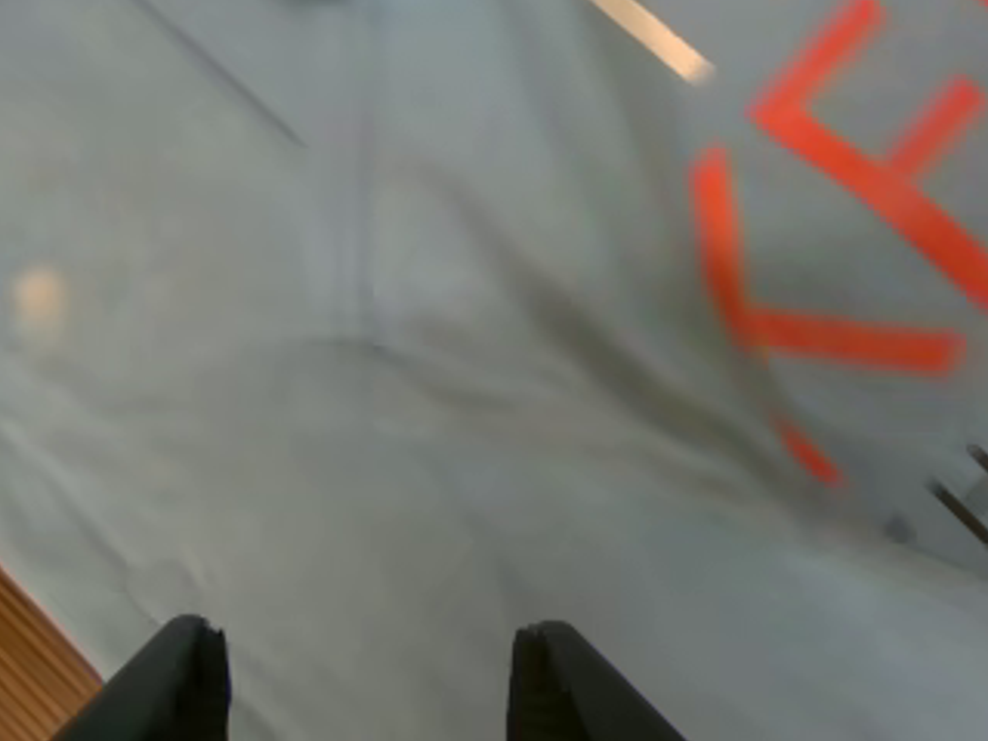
### I need the offset from my fingertips to the fabric @ (390,214) along my own left/right, up/down and forward/back axes. [cm] Leave out the unit. Count right and up and forward as positive.
[0, 0, 12]

